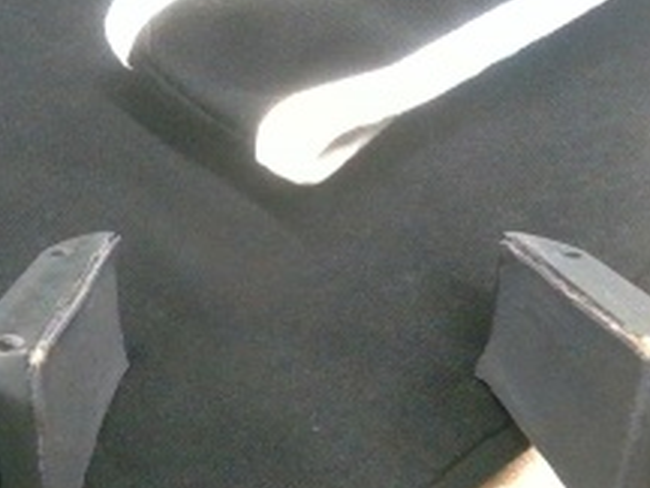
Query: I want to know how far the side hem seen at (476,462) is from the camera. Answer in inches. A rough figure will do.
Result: 4 inches.
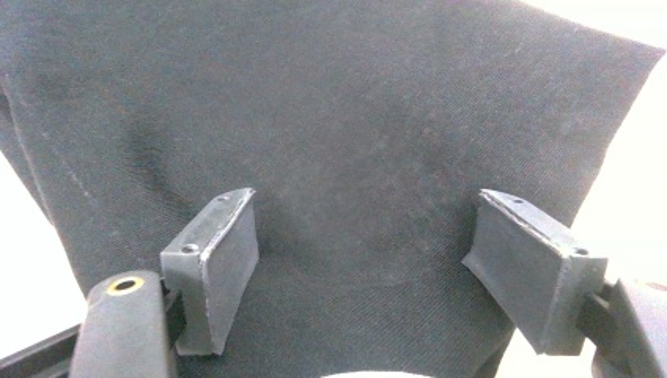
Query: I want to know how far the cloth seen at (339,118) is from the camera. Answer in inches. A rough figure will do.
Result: 6 inches.
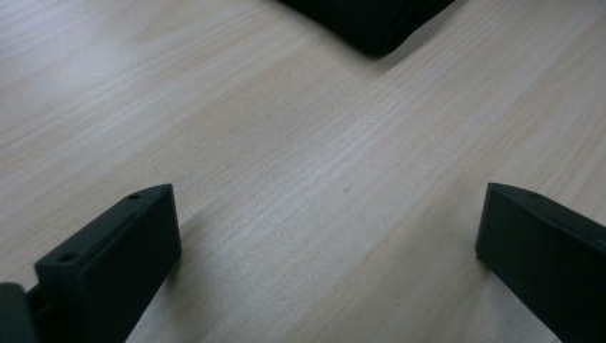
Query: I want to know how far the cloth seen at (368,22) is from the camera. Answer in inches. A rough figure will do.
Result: 6 inches.
